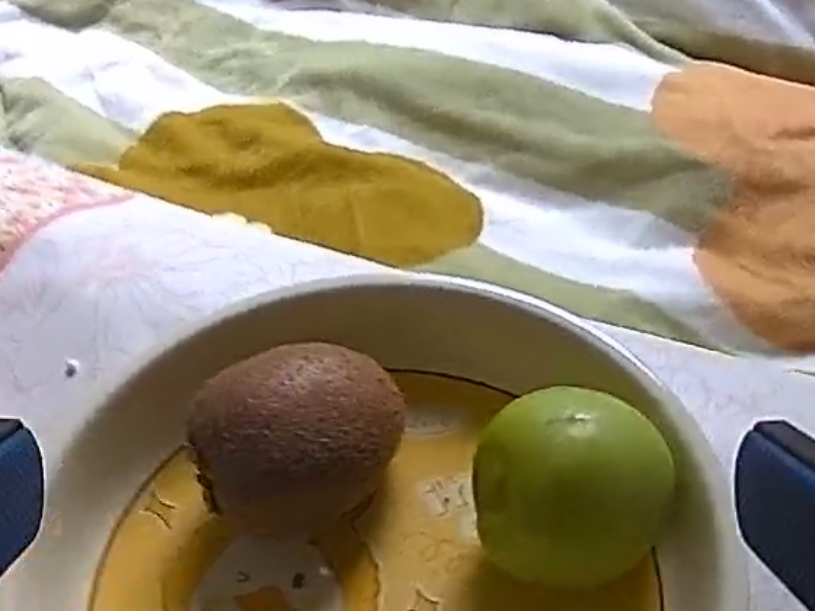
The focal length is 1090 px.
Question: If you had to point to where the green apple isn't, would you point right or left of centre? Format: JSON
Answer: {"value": "left"}

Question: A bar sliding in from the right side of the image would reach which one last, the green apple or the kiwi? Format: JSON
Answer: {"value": "the kiwi"}

